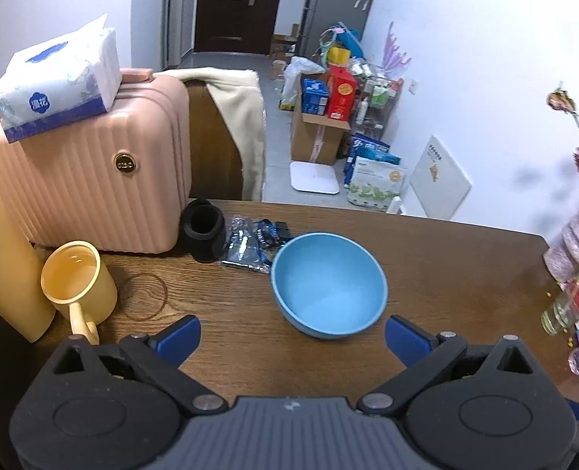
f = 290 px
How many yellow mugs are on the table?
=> Just one
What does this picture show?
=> A black gripper reaches over a brown wooden table with a light blue bowl, a yellow mug and a pink case on it, with boxes and packages on the floor behind.
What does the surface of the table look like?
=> It is brown with a visible wood grain.
The pink suitcase near (97, 170) is less than 7.4 inches from camera, true?
=> no
Please report the distance between the lens and the plastic packet near (252, 242).
=> 17.3 inches
